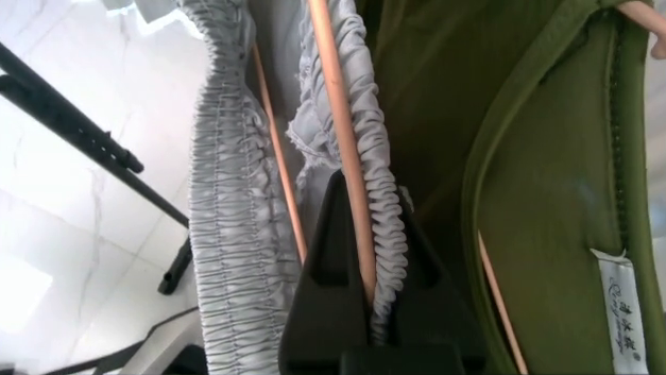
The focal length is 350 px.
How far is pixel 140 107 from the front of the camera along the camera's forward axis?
1.264 metres

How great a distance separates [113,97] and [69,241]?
546 mm

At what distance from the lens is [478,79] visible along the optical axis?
18.1 cm

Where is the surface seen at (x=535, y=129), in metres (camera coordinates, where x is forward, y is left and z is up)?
(0.148, -0.088, 0.025)

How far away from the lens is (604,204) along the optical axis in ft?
0.398

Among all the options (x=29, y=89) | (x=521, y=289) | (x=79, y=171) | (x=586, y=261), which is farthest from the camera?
(x=79, y=171)

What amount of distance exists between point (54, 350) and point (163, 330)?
0.444m

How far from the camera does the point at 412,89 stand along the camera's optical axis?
24.5 centimetres

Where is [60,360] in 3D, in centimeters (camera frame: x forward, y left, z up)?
(95.9, 77.6, -49.3)

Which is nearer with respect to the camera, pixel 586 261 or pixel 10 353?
pixel 586 261

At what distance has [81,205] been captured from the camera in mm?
1122

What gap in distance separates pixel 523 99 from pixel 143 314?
1170mm

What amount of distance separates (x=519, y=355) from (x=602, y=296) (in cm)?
7.7

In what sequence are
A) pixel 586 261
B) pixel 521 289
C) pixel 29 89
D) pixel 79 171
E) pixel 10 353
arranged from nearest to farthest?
pixel 586 261 → pixel 521 289 → pixel 29 89 → pixel 10 353 → pixel 79 171

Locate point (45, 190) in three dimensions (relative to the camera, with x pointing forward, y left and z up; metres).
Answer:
(1.131, 0.962, -0.011)

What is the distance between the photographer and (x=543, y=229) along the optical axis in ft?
0.506

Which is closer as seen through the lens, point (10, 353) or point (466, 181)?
point (466, 181)

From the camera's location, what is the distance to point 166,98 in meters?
1.284

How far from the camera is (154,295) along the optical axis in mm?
1044

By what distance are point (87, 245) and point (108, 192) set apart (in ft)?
0.600

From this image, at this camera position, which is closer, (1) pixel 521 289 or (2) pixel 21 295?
(1) pixel 521 289

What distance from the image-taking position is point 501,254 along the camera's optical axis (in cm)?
18.7

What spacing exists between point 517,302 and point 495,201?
0.055 meters
